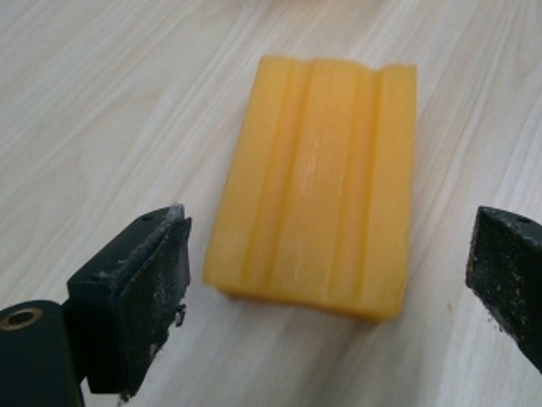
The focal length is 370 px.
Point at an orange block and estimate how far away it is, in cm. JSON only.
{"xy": [319, 180], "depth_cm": 13.9}
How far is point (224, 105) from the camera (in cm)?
19.7
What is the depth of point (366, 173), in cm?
13.9
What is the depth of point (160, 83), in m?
0.207
